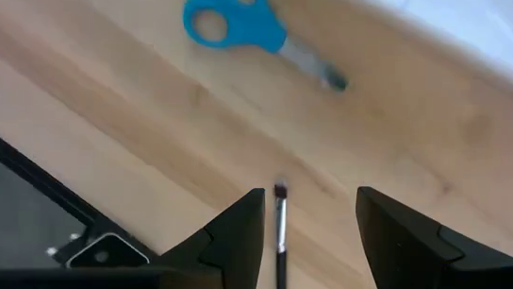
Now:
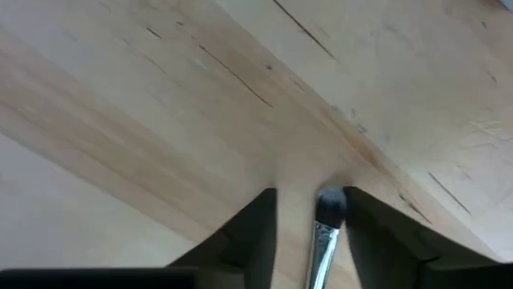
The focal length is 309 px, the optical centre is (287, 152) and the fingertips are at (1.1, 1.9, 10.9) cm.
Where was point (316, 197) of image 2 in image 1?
[273, 184]
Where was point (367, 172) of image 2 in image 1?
[294, 169]
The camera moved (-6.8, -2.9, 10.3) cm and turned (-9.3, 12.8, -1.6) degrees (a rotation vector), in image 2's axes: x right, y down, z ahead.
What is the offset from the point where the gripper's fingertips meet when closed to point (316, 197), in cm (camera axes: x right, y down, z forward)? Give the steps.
In image 1: (273, 184)
Lens distortion: small
Without the rotation = (273, 184) rotated by (9.3, -12.8, 1.6) degrees = (202, 132)
Shift in x = 202 - 316 = -114 px
Pixels from centre = 202 - 287 = -85 px
Depth = (focal length × move right - pixels from centre × move ahead) / shift = (309 × (-6.8) - (-85) × 10.3) / (-114) = (-2101.2 - (-875.5)) / (-114) = -1225.7 / (-114) = 10.8 cm
Right of the camera = (x - centre x) × depth / focal length = (316 - 287) × 10.8 / 309 = 1.0 cm
Down from the camera = (y - centre y) × depth / focal length = (197 - 152) × 10.8 / 309 = 1.6 cm
Offset = (right, down, depth) - fingertips = (1.0, 1.6, 10.8) - (1.1, 1.9, 10.9) = (-0.1, -0.3, -0.1) cm
If I closed now, would that point be between the fingertips? yes
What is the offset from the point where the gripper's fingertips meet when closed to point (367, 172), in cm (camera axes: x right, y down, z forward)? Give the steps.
In image 1: (294, 169)
Lens distortion: small
Without the rotation = (294, 169) rotated by (9.3, -12.8, 1.6) degrees = (224, 118)
Shift in x = 224 - 367 = -143 px
Pixels from centre = 224 - 287 = -63 px
Depth = (focal length × move right - pixels from centre × move ahead) / shift = (309 × (-6.8) - (-63) × 10.3) / (-143) = (-2101.2 - (-648.9)) / (-143) = -1452.3 / (-143) = 10.2 cm
Right of the camera = (x - centre x) × depth / focal length = (367 - 287) × 10.2 / 309 = 2.6 cm
Down from the camera = (y - centre y) × depth / focal length = (172 - 152) × 10.2 / 309 = 0.7 cm
Offset = (right, down, depth) - fingertips = (2.6, 0.7, 10.2) - (1.1, 1.9, 10.9) = (1.5, -1.2, -0.7) cm
If I closed now, would that point be between the fingertips? maybe
